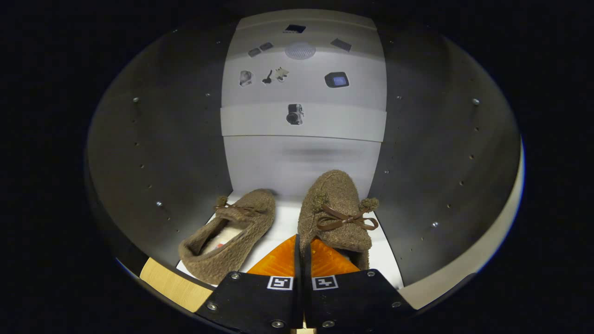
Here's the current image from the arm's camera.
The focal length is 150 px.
Input: What's the distance from my viewpoint to the spot at pixel [346, 235]? Use a full sentence.
Output: The spot at pixel [346, 235] appears at a camera distance of 120 mm.
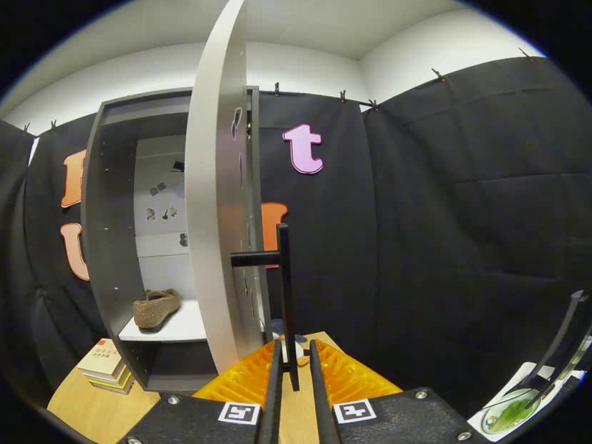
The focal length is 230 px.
Input: What's the distance from my viewpoint to the brown fuzzy shoe at [157, 309]? Use a full sentence.
Output: The brown fuzzy shoe at [157, 309] appears at a camera distance of 410 mm.
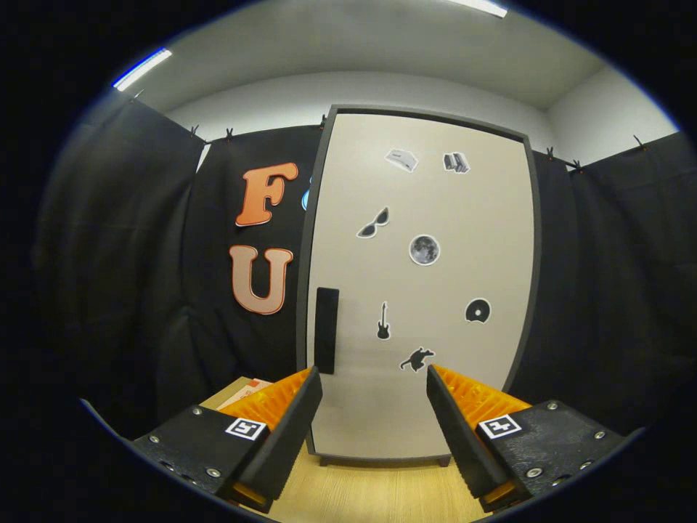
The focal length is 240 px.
Input: What's the distance from my viewpoint to the spot at pixel [297, 114]? Use a full sentence.
Output: The spot at pixel [297, 114] appears at a camera distance of 1036 mm.
